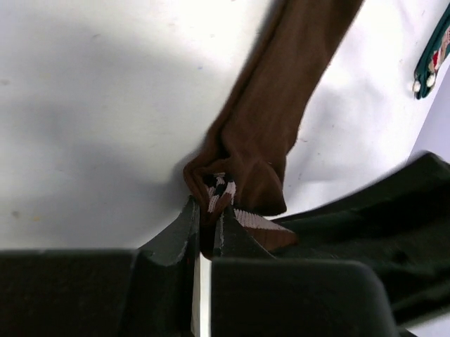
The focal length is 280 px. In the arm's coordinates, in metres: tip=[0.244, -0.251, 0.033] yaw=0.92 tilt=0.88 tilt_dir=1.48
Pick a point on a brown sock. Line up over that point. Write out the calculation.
Brown sock: pixel (250, 138)
Going straight down, the gripper lands at: (182, 185)
Gap right in the image: about 0.050 m
Gap up in the image: about 0.020 m
Image right, in the arm's axes = (cos(yaw), sin(yaw)) = (cos(0.92), sin(0.92)) = (0.606, 0.796)
Image up, in the arm's axes = (-sin(yaw), cos(yaw)) = (-0.796, 0.606)
Move = gap right * image right + gap up * image up = 0.050 * (0.606, 0.796) + 0.020 * (-0.796, 0.606) = (0.014, 0.052) m
New position = tip + move = (0.244, -0.251) + (0.014, 0.052) = (0.258, -0.199) m
Length of the move = sqrt(0.014^2 + 0.052^2) = 0.054 m
Lined up to begin with (within 0.02 m)? 0.054 >= 0.02, so no
